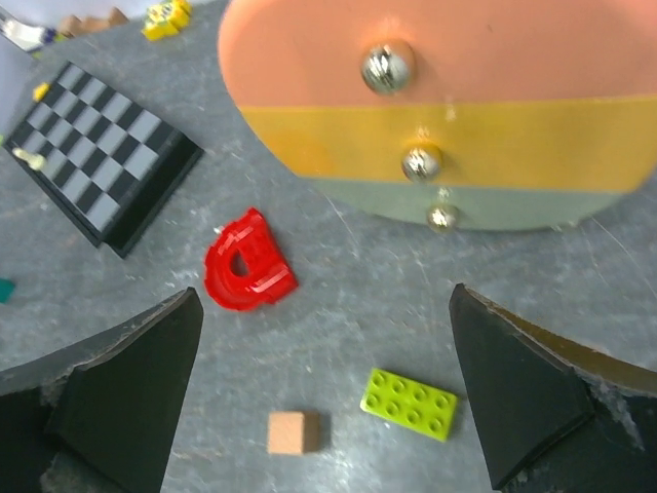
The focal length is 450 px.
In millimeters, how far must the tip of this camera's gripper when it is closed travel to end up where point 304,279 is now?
260

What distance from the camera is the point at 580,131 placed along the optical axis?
0.660 ft

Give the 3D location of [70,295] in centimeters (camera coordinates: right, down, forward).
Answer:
(-30.8, 5.8, 52.7)

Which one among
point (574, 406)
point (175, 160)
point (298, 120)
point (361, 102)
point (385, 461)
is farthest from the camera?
point (175, 160)

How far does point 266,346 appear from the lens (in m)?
0.400

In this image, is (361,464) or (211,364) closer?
(361,464)

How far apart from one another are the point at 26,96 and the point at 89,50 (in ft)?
0.469

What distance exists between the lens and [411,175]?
0.248m

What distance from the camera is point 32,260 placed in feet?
1.908

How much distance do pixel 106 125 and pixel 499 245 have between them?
48.6 cm

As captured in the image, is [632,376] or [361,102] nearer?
[632,376]

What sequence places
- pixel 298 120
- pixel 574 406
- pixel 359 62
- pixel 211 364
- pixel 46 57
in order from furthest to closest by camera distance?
pixel 46 57 → pixel 211 364 → pixel 298 120 → pixel 359 62 → pixel 574 406

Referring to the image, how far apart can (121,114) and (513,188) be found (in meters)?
0.483

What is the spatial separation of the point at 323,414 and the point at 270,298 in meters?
0.110

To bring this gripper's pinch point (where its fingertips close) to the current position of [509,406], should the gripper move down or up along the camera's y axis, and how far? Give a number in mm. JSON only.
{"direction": "down", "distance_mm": 20}

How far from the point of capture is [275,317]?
1.334 feet

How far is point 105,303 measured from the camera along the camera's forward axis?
1.640 ft

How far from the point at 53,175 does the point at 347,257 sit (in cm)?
41.3

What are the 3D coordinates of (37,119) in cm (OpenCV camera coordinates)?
(-41.4, -18.1, 62.8)

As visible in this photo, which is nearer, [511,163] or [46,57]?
[511,163]

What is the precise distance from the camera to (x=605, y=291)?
0.310 m

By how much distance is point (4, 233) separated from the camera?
62.9cm

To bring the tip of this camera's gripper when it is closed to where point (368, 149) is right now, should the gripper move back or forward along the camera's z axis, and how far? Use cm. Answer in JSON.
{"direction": "forward", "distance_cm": 11.4}

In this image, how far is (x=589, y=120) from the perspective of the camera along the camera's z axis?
0.634 ft

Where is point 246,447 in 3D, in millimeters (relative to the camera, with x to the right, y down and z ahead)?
(-69, 170, 373)

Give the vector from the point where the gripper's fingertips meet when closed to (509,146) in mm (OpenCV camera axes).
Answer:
(94, -68, 76)

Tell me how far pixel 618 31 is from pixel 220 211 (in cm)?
39.4
